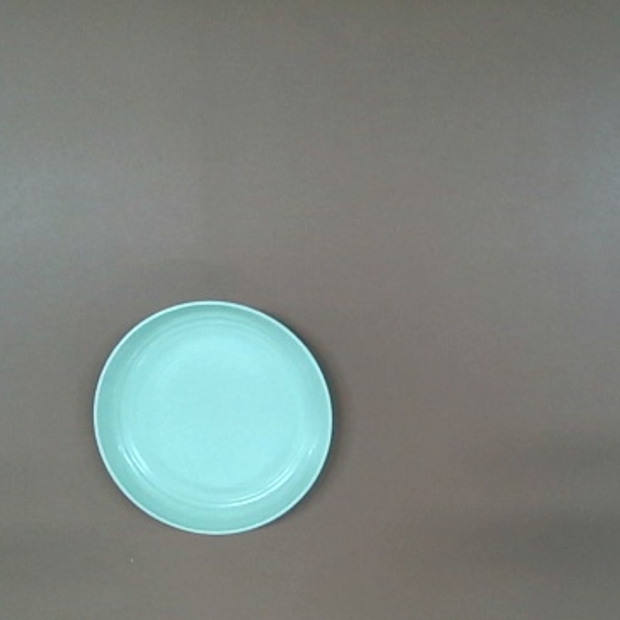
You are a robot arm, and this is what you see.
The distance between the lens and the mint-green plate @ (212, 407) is 57 cm.
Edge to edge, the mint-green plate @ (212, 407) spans 20 cm.
